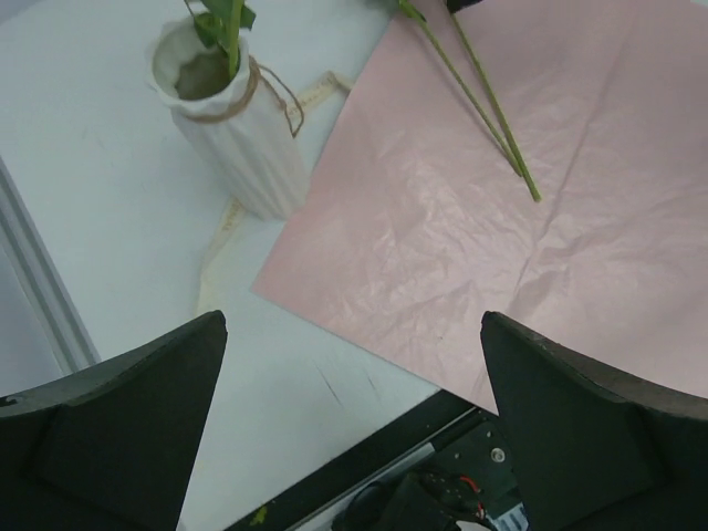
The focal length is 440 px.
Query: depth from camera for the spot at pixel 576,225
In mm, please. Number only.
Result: 487
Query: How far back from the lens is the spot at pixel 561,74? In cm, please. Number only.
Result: 51.7
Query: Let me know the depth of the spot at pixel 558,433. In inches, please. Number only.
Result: 3.6
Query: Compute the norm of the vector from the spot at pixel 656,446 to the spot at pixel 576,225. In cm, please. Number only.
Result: 47.8
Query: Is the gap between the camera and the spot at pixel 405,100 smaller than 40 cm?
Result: no
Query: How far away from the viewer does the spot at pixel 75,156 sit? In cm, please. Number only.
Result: 53.2
